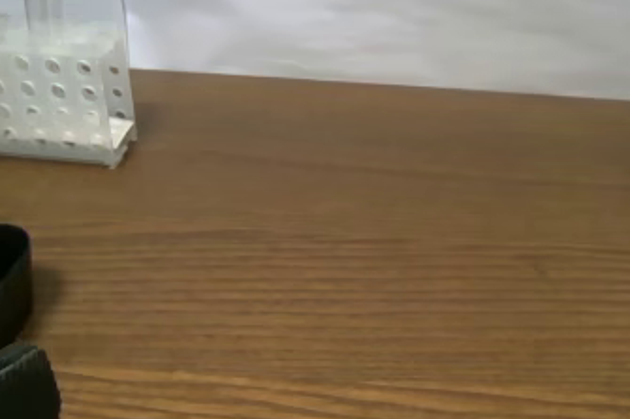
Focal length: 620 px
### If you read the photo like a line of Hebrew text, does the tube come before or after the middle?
after

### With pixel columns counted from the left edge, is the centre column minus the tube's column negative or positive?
positive

